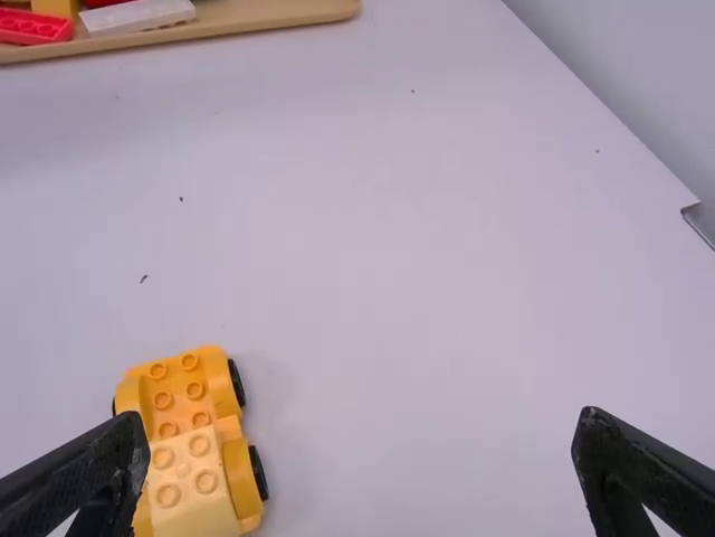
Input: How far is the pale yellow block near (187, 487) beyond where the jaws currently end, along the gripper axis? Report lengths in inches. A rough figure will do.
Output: roughly 2 inches
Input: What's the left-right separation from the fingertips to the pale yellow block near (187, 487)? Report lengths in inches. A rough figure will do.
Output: left: 3 inches
